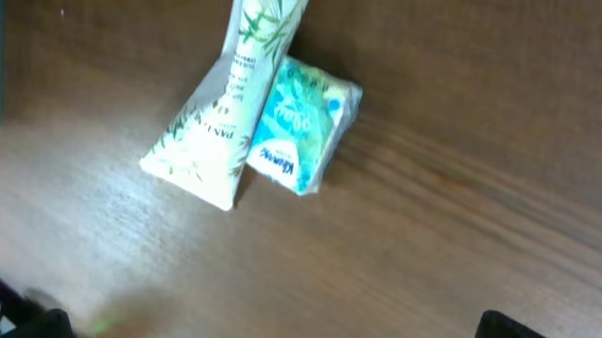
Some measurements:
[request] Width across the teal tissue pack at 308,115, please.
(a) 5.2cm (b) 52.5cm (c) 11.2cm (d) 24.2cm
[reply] (a)
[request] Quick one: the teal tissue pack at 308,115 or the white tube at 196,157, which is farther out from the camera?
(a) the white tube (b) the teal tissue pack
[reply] (a)
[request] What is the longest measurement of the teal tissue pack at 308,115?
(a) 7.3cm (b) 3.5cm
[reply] (a)
